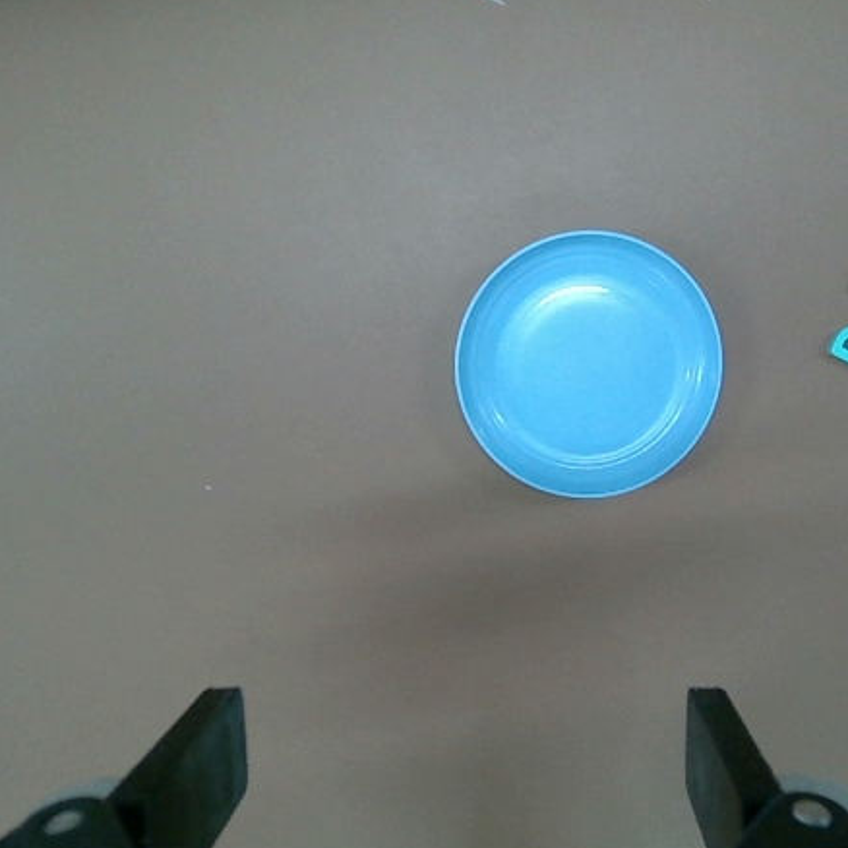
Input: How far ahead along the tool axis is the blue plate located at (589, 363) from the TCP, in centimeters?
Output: Around 41.2 centimeters to go.
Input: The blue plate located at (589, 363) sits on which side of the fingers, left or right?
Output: Right, no doubt.
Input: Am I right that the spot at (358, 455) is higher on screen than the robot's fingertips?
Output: Yes.
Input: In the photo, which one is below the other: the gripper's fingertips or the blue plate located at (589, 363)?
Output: The gripper's fingertips appear below the blue plate located at (589, 363) in the photo.
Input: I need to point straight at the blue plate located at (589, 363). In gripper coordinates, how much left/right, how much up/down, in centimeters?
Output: Move the gripper 6.6 centimeters to the right and 7.0 centimeters up.
